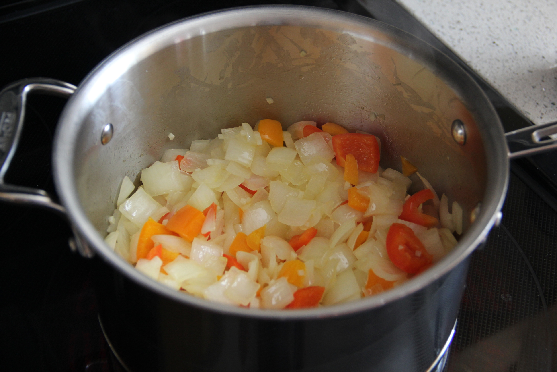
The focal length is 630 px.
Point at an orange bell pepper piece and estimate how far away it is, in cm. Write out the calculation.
Position in the image: (147, 236)
Edge pixels: (136, 256), (158, 223)
Span in the image = √((158 − 136)² + (256 − 223)²) = 40 px
True span ≈ 2.0 cm
Distance from the camera = focal length × true span / span in the image = 630 × 2.0 / 40 = 31.5 cm
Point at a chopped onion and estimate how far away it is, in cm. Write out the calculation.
Position in the image: (138, 207)
Edge pixels: (124, 216), (153, 199)
Span in the image = √((153 − 124)² + (216 − 199)²) = 34 px
True span ≈ 1.8 cm
Distance from the camera = focal length × true span / span in the image = 630 × 1.8 / 34 = 33.4 cm
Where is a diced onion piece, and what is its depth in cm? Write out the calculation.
Position in the image: (164, 179)
Edge pixels: (141, 179), (190, 178)
Span in the image = √((190 − 141)² + (179 − 178)²) = 49 px
True span ≈ 2.8 cm
Distance from the camera = focal length × true span / span in the image = 630 × 2.8 / 49 = 36.0 cm
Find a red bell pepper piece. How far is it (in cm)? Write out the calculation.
Position in the image: (406, 249)
Edge pixels: (390, 225), (420, 268)
Span in the image = √((420 − 390)² + (268 − 225)²) = 52 px
True span ≈ 2.7 cm
Distance from the camera = focal length × true span / span in the image = 630 × 2.7 / 52 = 32.7 cm
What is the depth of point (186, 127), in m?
0.37
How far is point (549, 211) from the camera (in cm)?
34.8
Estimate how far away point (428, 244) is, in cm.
32.6
